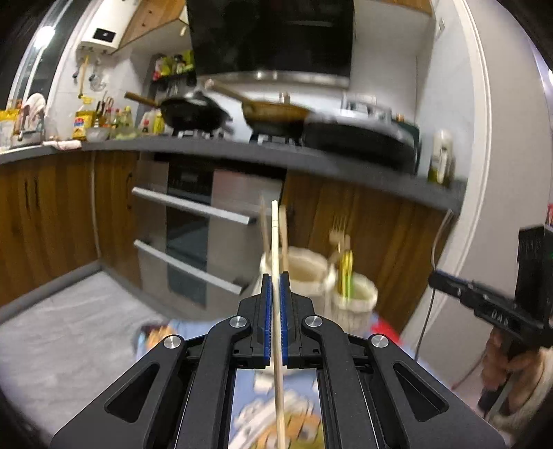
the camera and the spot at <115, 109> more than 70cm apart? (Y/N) Y
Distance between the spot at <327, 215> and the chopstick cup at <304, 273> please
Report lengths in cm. 26.5
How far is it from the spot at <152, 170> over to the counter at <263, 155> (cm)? 43.7
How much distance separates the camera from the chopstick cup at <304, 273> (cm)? 25.5
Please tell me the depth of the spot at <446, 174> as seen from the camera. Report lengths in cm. 38.1
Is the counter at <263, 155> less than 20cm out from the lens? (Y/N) N
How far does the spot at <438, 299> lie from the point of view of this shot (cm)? 35.5
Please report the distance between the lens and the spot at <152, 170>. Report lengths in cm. 63.5
